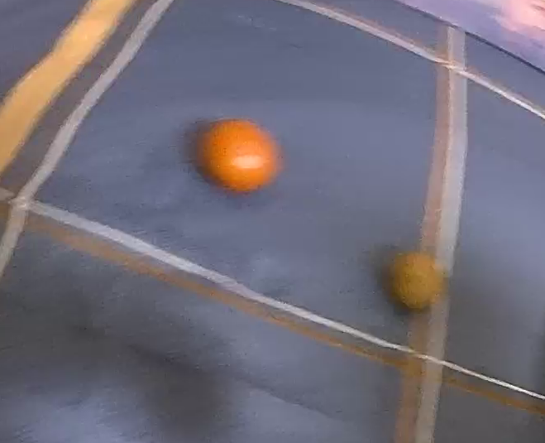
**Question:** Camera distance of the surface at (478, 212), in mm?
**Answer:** 269

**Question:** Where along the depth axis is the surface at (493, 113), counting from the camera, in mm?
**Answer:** 323

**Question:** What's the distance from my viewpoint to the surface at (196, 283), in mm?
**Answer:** 211

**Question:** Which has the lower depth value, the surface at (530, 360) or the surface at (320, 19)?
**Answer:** surface at (530, 360)

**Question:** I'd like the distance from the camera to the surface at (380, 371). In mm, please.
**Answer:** 207

